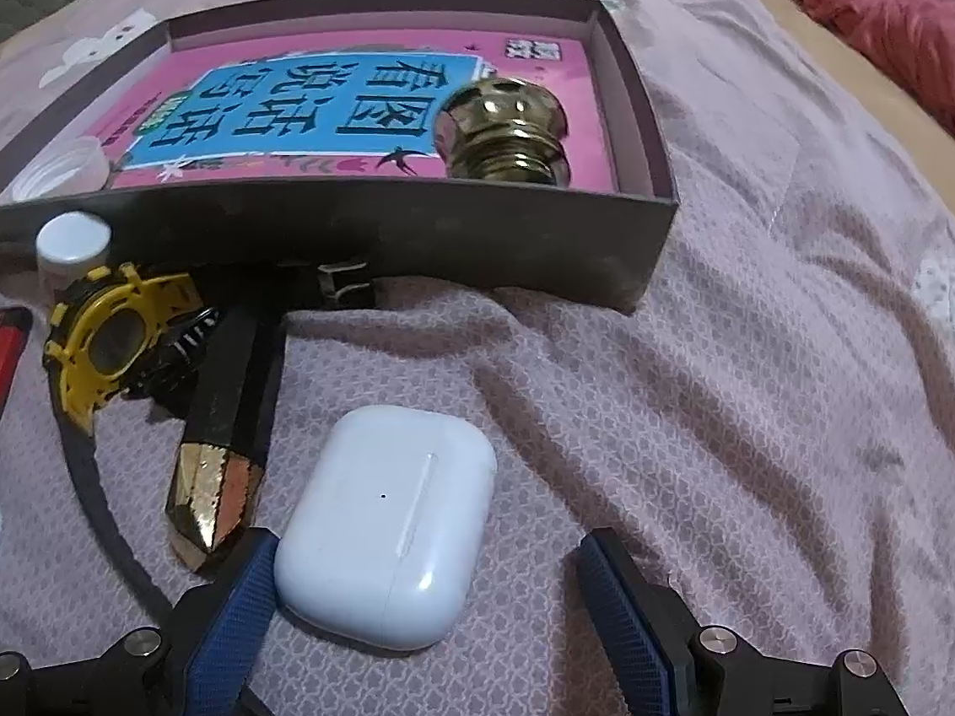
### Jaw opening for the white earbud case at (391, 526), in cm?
About 4cm.

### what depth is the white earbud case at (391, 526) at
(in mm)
About 105mm.

